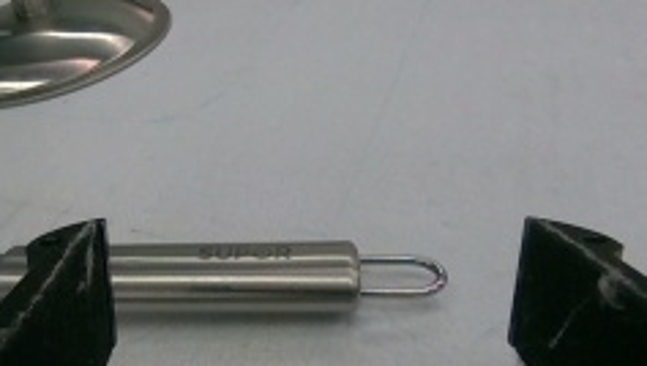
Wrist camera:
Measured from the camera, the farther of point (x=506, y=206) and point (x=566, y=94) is point (x=566, y=94).
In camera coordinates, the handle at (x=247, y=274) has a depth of 6.2 inches.
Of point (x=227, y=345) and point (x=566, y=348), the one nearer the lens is point (x=566, y=348).
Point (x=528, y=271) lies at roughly 3.9 inches from the camera.
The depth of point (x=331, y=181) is 8.2 inches.
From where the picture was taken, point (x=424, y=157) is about 8.6 inches away.
